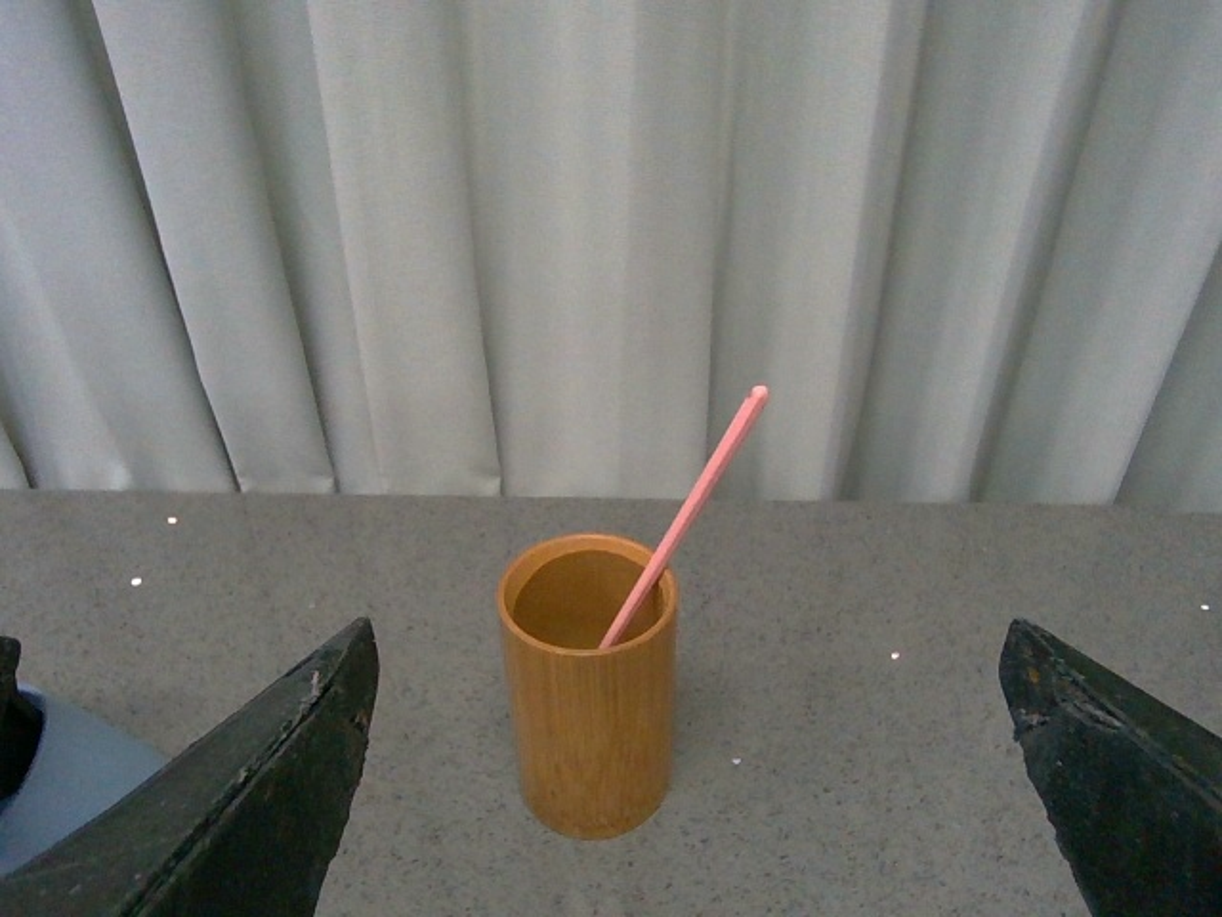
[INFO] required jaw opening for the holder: 3 in
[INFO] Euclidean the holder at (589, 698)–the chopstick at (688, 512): 4 in
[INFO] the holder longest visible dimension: 6 in
